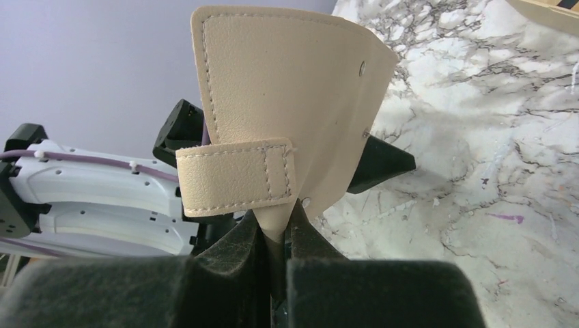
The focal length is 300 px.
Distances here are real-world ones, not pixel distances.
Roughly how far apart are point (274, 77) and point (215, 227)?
388mm

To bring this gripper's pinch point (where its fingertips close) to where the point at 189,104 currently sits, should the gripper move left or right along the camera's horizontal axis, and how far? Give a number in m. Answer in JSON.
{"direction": "left", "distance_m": 0.096}

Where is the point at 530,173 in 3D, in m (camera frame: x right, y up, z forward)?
(0.173, -0.005, 0.213)

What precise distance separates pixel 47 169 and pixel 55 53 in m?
0.403

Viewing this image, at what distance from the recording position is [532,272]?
19.2 cm

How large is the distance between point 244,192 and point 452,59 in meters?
0.310

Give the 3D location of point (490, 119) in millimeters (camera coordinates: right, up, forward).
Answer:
(171, 40, 252)

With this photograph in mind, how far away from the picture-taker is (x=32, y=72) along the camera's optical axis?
58.6 cm

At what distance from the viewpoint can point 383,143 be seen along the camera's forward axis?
25.8cm

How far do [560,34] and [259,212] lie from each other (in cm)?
27.6

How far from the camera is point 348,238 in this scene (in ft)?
1.204

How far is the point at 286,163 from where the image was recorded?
97 mm

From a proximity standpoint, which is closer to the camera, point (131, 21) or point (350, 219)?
point (350, 219)

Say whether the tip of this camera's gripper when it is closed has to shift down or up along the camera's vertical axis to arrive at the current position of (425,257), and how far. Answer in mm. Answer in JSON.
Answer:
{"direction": "down", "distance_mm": 64}

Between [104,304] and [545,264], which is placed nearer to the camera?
[104,304]

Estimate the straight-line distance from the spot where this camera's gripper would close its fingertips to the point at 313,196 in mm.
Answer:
18

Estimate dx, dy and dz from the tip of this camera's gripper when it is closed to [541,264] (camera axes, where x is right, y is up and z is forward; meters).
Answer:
(0.168, -0.045, 0.041)

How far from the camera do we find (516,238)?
207 millimetres

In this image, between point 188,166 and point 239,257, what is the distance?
0.034m

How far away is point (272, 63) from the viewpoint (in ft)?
0.310

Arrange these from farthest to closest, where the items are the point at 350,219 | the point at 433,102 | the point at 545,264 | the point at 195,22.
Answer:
the point at 350,219 → the point at 433,102 → the point at 545,264 → the point at 195,22

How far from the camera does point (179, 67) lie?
660 mm

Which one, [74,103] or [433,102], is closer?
[433,102]

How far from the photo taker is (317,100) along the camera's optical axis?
0.349 ft

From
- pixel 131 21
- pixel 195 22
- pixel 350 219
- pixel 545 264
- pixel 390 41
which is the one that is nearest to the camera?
pixel 195 22

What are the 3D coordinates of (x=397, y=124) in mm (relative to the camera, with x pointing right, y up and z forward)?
(127, 49, 356)
